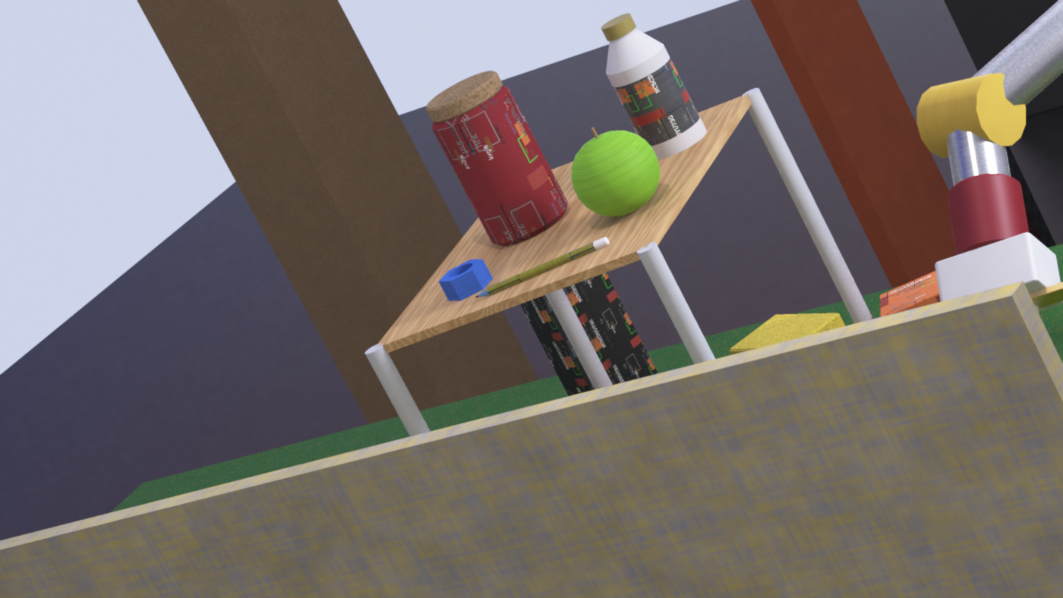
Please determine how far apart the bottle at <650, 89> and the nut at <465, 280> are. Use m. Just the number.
0.26
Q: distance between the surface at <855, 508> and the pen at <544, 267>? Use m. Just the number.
0.67
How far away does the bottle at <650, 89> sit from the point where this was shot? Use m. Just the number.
3.01
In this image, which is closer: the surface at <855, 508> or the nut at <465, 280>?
surface at <855, 508>
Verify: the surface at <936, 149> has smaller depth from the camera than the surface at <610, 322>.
Yes
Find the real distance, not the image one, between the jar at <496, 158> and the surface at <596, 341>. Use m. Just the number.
0.44
